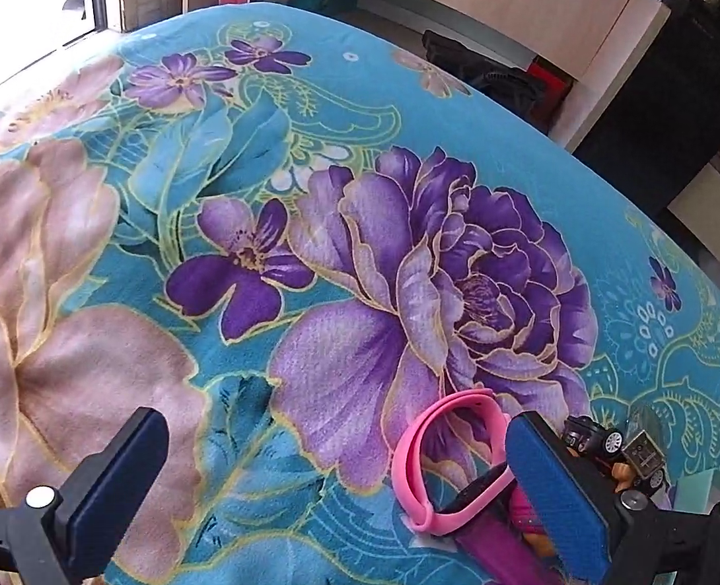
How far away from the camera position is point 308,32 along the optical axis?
0.305m

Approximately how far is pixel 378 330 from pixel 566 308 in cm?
12.4

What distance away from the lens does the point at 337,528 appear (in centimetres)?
13.6

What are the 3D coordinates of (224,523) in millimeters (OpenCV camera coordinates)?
(-48, 85, 125)

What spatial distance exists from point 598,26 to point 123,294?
1345 millimetres

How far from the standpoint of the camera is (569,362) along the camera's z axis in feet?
0.673

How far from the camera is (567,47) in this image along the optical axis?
0.973 m

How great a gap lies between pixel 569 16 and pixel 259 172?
1.239 m

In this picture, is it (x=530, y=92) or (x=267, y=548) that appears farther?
(x=530, y=92)

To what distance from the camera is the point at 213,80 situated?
0.240m

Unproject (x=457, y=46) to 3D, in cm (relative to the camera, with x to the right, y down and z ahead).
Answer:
(30.2, -73.2, 102.9)

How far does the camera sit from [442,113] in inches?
11.31

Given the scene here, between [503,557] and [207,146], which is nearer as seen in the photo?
[503,557]

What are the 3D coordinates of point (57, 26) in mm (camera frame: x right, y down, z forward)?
(-1168, -1061, 994)

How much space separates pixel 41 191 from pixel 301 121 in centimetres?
16.2

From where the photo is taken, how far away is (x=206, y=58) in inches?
9.93

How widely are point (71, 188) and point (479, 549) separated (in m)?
0.256

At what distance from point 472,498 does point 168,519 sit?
0.377 feet

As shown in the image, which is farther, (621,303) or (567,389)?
(621,303)

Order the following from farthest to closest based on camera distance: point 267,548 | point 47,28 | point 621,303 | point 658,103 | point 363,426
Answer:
point 47,28, point 658,103, point 621,303, point 363,426, point 267,548

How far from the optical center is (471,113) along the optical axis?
300 mm

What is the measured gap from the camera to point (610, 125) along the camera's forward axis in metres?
0.941

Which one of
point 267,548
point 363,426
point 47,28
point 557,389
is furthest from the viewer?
point 47,28
